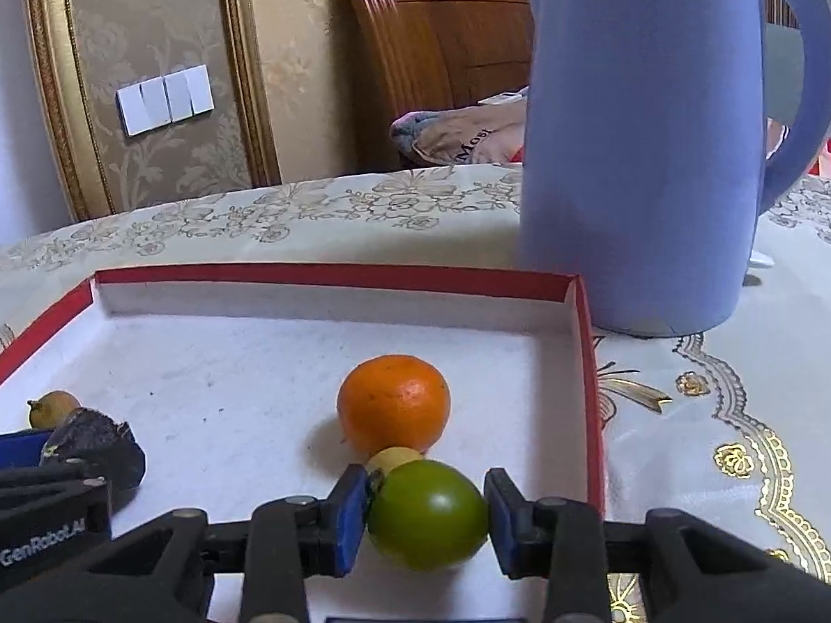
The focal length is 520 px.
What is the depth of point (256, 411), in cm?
23.8
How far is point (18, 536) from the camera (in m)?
0.09
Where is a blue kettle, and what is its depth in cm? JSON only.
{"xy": [647, 175], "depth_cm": 23.2}
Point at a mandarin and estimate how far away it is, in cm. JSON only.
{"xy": [396, 398], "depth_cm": 18.8}
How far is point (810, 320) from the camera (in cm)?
26.8
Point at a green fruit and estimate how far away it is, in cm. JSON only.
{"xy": [427, 518], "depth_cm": 12.2}
